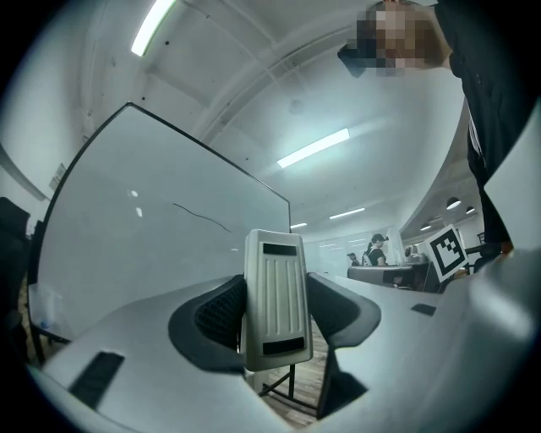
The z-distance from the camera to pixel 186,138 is 51 cm.
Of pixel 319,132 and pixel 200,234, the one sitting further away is pixel 319,132.
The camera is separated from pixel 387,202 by 420 cm.
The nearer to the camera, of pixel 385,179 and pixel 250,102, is pixel 250,102.
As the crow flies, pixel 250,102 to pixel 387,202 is 586 cm.
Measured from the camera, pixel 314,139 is 254 cm away.
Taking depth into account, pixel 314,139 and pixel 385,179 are 311 cm apart.
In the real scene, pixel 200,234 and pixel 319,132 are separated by 292 cm, point to point.
